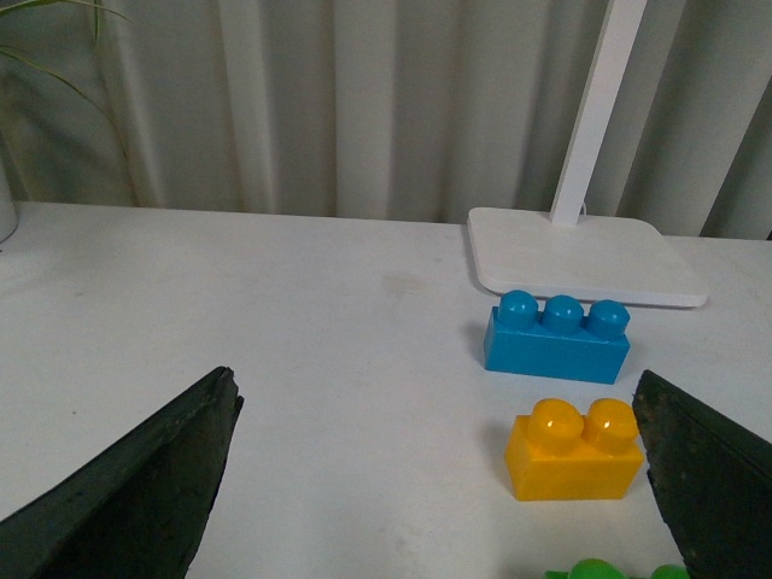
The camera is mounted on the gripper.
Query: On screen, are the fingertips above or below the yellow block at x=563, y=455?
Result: above
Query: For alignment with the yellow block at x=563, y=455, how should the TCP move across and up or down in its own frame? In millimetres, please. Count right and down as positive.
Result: [83, 131]
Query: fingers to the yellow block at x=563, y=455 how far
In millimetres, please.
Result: 183
